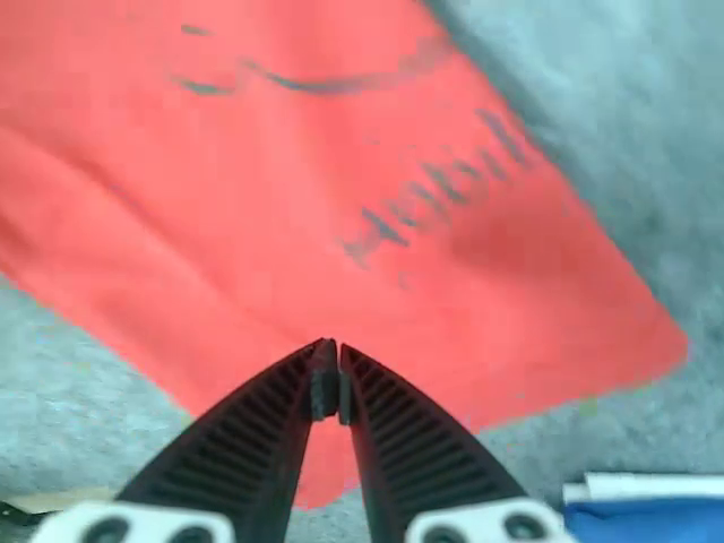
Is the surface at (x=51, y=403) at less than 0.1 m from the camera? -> no
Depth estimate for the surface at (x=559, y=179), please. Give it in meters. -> Roughly 0.152 m.
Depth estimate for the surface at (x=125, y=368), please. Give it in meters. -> Roughly 0.201 m from the viewpoint.
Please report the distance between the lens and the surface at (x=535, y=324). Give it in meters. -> Its depth is about 0.178 m.
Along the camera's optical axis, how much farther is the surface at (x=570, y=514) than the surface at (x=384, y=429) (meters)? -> The surface at (x=570, y=514) is 0.109 m farther back.
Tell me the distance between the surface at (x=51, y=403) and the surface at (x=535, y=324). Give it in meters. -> ~0.198 m
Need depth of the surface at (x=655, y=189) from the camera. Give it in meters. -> 0.152 m.
